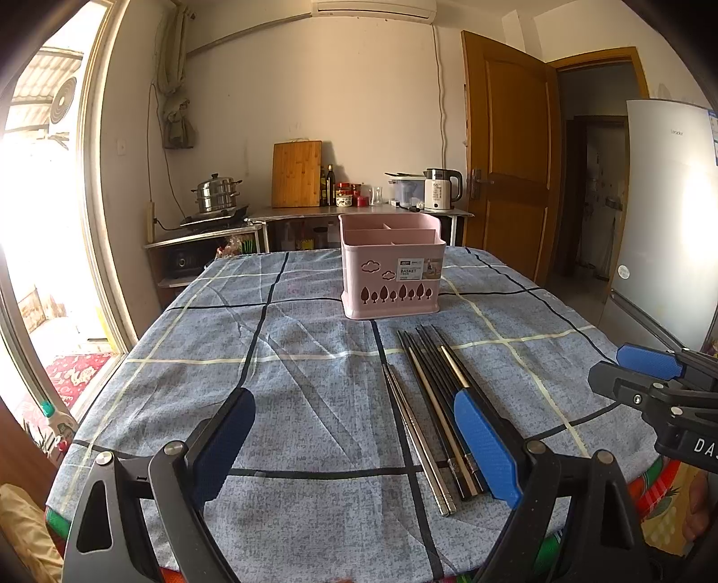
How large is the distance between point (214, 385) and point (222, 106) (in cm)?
193.7

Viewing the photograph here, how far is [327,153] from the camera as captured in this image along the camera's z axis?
1.556 meters

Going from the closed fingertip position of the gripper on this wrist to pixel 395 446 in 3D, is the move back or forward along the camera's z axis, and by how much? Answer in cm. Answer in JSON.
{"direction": "forward", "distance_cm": 8.4}

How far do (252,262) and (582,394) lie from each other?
0.711 metres

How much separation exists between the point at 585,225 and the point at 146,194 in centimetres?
426.2

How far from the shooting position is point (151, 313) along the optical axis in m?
1.307

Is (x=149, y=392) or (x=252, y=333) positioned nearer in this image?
(x=149, y=392)

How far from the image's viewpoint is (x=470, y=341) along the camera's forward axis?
34.6cm

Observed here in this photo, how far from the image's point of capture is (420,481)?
0.182m

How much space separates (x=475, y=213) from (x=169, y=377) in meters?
1.657

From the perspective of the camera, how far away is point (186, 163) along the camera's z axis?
4.675 feet

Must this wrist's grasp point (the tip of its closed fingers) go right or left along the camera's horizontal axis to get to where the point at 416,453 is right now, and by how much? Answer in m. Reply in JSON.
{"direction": "right", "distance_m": 0.051}

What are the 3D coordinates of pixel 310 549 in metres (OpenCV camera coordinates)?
(-0.030, 0.156, 0.132)

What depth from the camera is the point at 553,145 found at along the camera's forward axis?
124.1 centimetres

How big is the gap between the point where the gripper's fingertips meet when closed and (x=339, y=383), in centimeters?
15.8

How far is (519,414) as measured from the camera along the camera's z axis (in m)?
0.228

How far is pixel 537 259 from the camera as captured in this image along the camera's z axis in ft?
5.396

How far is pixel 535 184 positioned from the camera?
1381mm

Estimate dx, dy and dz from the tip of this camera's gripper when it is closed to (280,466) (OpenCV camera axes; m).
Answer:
(-0.061, 0.088, 0.062)

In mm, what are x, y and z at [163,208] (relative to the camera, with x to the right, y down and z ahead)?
(-1205, -659, 1324)

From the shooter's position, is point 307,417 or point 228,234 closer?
point 307,417

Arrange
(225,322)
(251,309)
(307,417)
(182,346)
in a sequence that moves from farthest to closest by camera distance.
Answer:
(251,309), (225,322), (182,346), (307,417)

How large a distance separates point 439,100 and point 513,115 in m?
0.527

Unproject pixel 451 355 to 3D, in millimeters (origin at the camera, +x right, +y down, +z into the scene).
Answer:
(115, 50, 319)

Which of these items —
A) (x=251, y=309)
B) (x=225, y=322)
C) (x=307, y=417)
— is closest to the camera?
(x=307, y=417)

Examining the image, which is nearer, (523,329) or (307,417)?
(307,417)

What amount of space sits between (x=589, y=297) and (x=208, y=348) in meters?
3.254
